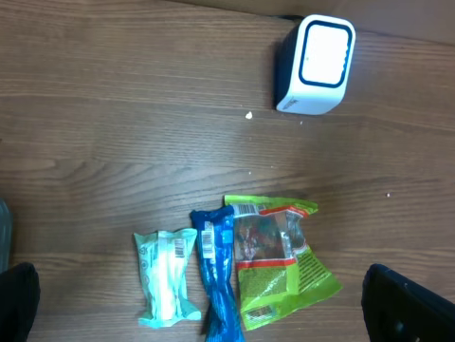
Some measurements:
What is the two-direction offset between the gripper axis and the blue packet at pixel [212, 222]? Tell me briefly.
It's 2.2 centimetres right and 17.7 centimetres down.
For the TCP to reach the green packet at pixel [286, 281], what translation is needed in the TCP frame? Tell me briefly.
You'd move 12.3 centimetres right, 24.6 centimetres down and 24.0 centimetres forward.
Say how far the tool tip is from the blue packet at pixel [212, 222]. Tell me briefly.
Roughly 33.2 centimetres.
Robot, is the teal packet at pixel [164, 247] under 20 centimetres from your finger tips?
No
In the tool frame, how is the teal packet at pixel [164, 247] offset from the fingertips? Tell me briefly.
You'd move 4.2 centimetres left, 19.1 centimetres down and 24.4 centimetres forward.
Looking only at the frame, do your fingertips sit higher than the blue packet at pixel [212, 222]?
No.
